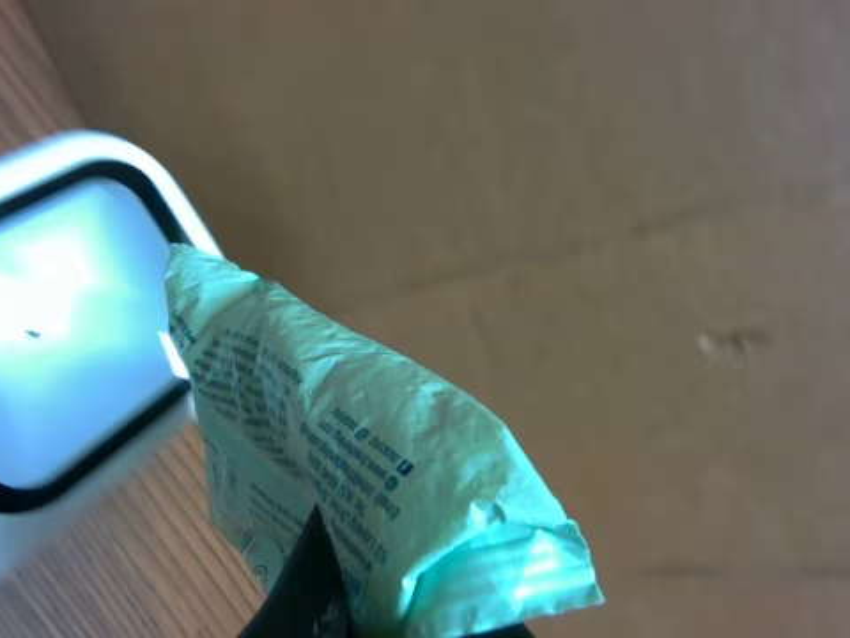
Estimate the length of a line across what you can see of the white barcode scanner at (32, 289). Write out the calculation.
Physical span ≈ 10.6 cm
Opposite edges: (32, 146), (32, 550)
Span in the image = 550 - 146 = 404 px
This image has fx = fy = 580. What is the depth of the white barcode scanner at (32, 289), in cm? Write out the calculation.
Distance = focal length · physical span / span in the image = 580 · 10.6 / 404 = 15.2 cm
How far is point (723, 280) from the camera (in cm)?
18.5
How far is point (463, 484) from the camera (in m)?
0.07
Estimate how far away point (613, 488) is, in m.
0.23
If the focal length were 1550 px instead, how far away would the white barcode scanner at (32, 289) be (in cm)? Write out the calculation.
Distance = focal length · physical span / span in the image = 1550 · 10.6 / 404 = 40.7 cm
